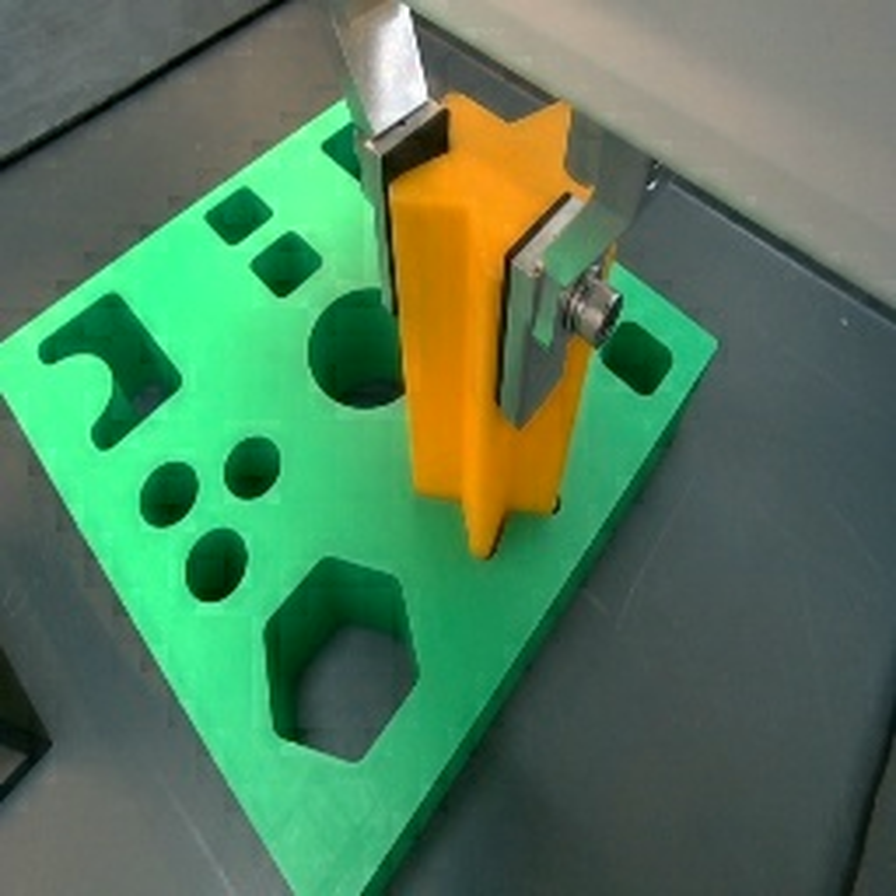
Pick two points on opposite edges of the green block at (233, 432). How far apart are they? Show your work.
Actual span ≈ 24.9 cm
Endpoints: (46, 311), (542, 633)
Apparent span = √((542 - 46)² + (633 - 311)²) = 591 px
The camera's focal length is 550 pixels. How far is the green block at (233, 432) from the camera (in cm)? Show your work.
Distance from the camera = focal length × actual span / apparent span = 550 × 24.9 / 591 = 23.2 cm
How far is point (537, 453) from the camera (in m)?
0.171
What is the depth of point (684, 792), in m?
0.216
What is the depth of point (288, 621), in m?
0.205
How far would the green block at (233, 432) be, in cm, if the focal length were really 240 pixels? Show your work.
Distance from the camera = focal length × actual span / apparent span = 240 × 24.9 / 591 = 10.1 cm
